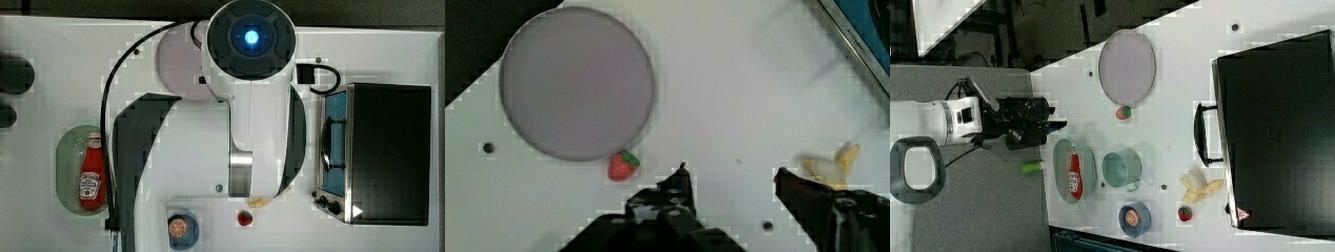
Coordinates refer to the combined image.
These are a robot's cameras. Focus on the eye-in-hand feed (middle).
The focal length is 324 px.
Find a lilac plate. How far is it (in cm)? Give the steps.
Pixel: (576, 81)
Edge pixels: (499, 83), (653, 83)
Apparent size = 653 − 499 = 154 px
Actual size ≈ 23.5 cm
Distance from the camera = focal length × actual size / apparent size = 324 × 23.5 / 154 = 49.4 cm
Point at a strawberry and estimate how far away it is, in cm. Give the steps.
Pixel: (623, 166)
Edge pixels: (609, 178), (633, 154)
Apparent size = √((633 − 609)² + (178 − 154)²) = 34 px
Actual size ≈ 5.3 cm
Distance from the camera = focal length × actual size / apparent size = 324 × 5.3 / 34 = 50.5 cm
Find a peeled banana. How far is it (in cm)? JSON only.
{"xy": [833, 167], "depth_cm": 52.2}
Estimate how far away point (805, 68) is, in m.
0.532
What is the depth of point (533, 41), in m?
0.491
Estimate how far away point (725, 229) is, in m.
0.527
